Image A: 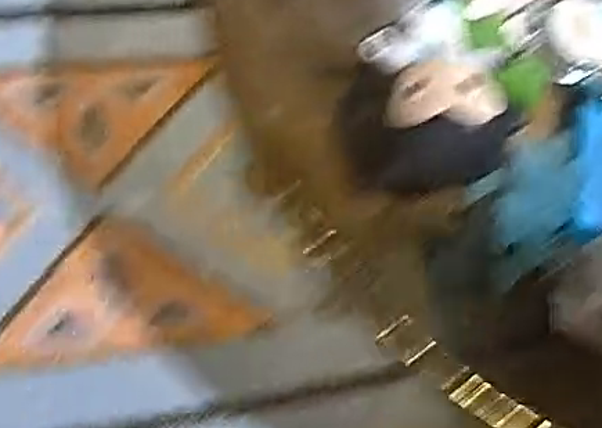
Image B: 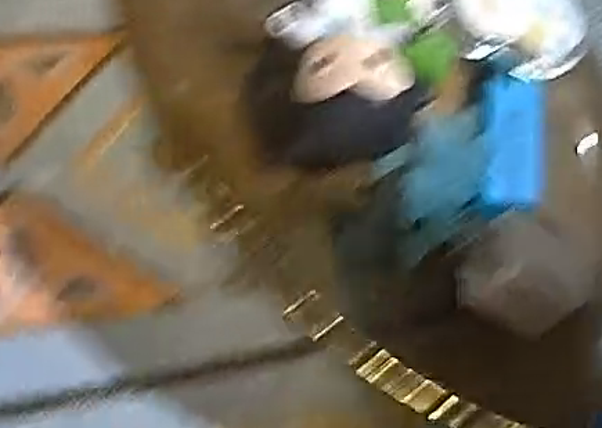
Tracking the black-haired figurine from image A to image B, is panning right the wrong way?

Yes

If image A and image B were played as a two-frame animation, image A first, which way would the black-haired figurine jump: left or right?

Left

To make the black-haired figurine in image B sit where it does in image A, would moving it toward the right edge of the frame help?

Yes

